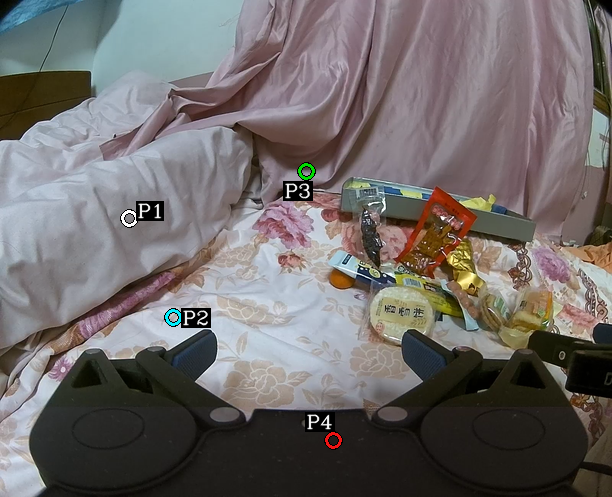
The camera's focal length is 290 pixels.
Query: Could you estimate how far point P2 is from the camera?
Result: In this image, the depth of point P2 is roughly 26.3cm.
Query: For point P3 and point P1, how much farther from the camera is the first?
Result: The camera's distance to point P3 is greater than its distance to point P1 by 36.7cm.
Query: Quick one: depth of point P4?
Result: The distance between the lens and point P4 is 5.2cm.
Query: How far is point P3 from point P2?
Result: Point P3 and point P2 sit about 47.0cm from each other.
